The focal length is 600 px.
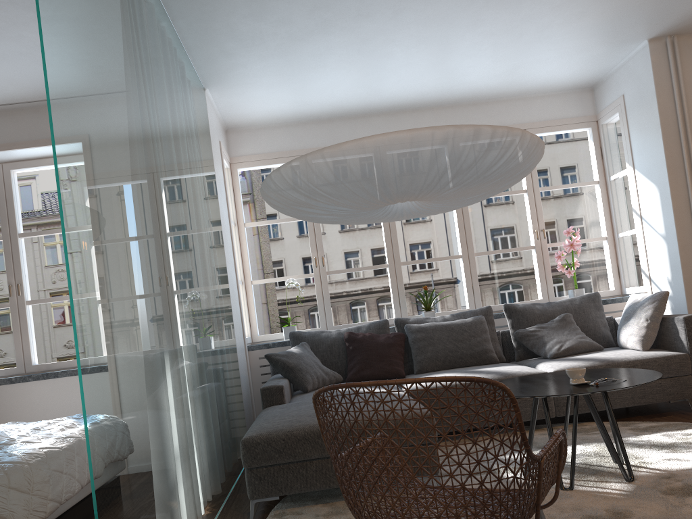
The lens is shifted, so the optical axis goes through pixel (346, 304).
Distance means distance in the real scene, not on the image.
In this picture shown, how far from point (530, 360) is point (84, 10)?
12.2ft

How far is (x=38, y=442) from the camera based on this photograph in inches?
111

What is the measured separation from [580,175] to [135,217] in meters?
54.6

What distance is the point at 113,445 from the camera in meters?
1.76

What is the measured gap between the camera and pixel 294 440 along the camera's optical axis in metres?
2.90

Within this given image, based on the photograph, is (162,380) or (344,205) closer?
(162,380)

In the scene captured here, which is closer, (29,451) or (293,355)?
(29,451)

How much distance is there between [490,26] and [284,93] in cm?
166

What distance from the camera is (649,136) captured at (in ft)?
15.8

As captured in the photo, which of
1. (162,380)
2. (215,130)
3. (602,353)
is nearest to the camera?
(162,380)

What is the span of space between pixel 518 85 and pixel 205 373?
12.7 feet

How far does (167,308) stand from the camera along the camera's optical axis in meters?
2.60

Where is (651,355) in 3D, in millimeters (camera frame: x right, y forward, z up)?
(2067, 4040, -347)

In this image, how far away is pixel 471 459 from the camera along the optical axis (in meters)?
3.48

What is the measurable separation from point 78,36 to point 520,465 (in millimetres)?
1892

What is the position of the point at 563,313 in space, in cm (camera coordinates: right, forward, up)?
(177, 485, -7)

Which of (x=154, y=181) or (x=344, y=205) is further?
(x=344, y=205)

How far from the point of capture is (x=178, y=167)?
126 inches

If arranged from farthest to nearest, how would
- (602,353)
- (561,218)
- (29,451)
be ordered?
1. (561,218)
2. (602,353)
3. (29,451)

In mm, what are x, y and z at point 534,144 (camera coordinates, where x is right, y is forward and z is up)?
(861, 2733, 729)

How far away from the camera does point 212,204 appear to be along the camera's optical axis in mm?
4192

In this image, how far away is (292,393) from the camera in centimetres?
460

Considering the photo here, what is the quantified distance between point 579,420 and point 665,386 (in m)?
0.61
